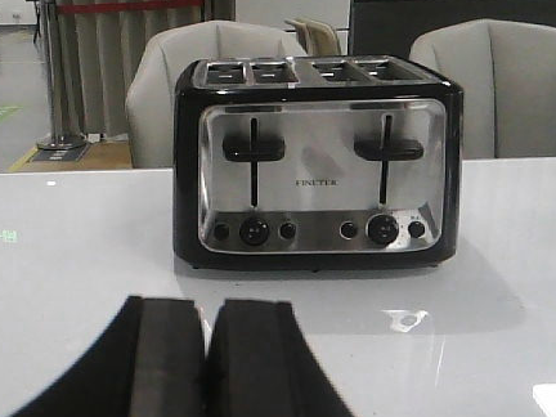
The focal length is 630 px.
(1) Width across the toaster, please.
(1) 25.2 centimeters
(2) 49.6 centimeters
Solution: 1
(2) What's the distance to the toaster from the camera position?
(1) 55.9 centimeters
(2) 259.6 centimeters
(3) 559.1 centimeters
(4) 120.5 centimeters
Solution: 1
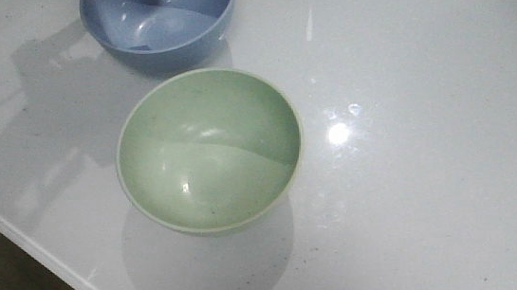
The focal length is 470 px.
(3) Width across the green bowl at column 208, row 153, please.
(1) 12.7 centimeters
(2) 5.9 centimeters
Solution: 1
(4) What's the distance to the blue bowl at column 164, row 30 from the camera position?
(1) 11.4 centimeters
(2) 92.9 centimeters
(3) 46.1 centimeters
(4) 22.9 centimeters
Solution: 3
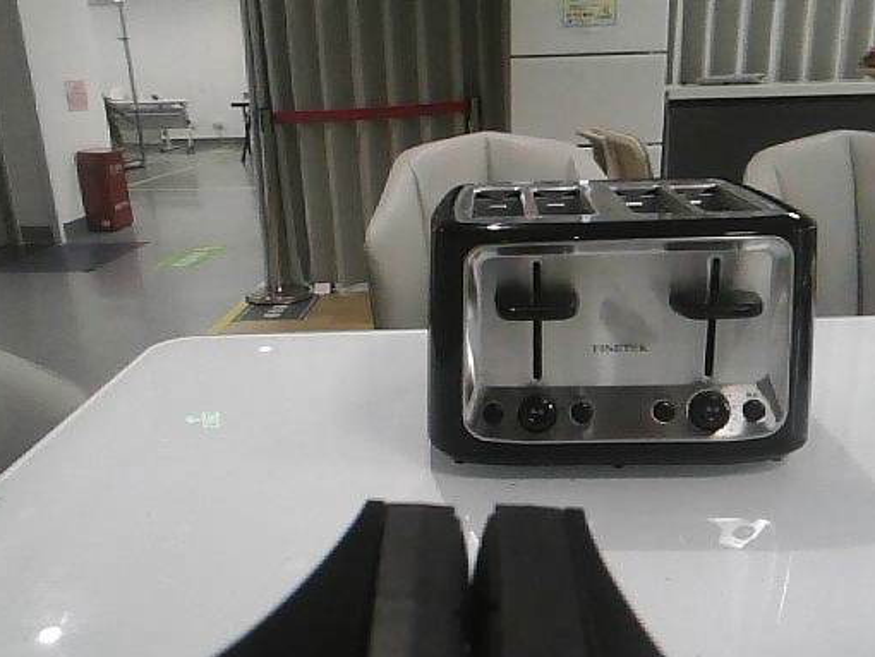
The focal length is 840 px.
(5) What's the distance to the toaster from the camera position?
(1) 13.7 centimeters
(2) 21.9 centimeters
(3) 35.0 centimeters
(4) 55.8 centimeters
Solution: 4
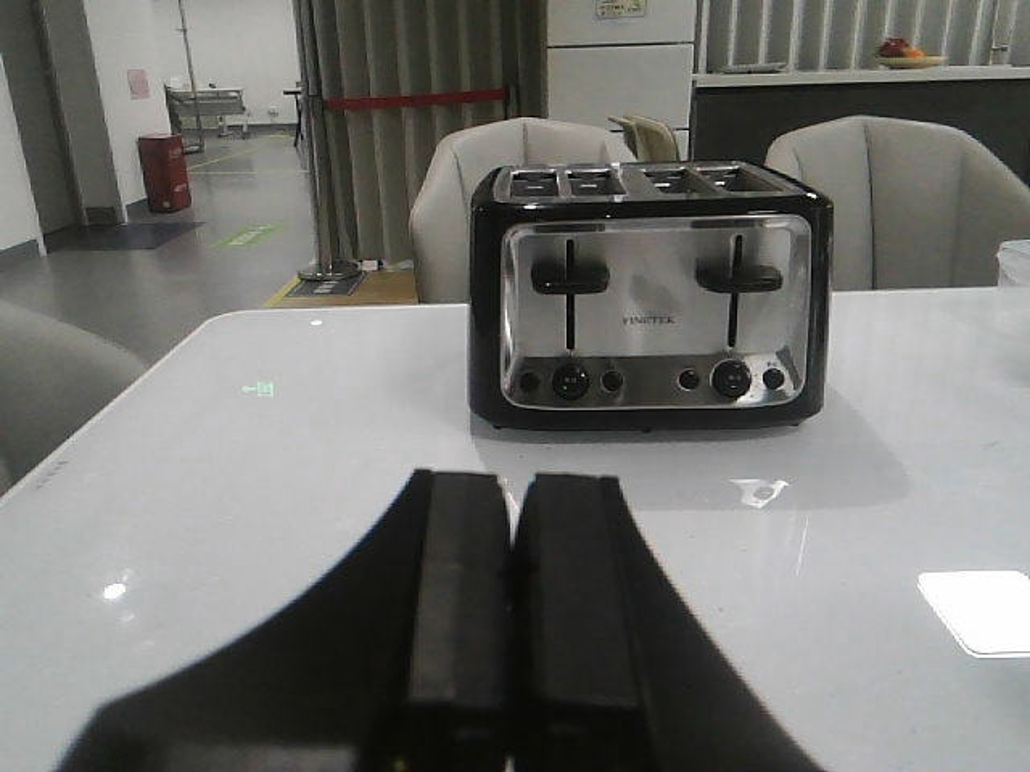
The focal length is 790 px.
(6) What's the distance to the toaster from the camera position?
(1) 154.6 centimeters
(2) 55.7 centimeters
(3) 92.8 centimeters
(4) 257.5 centimeters
Solution: 2
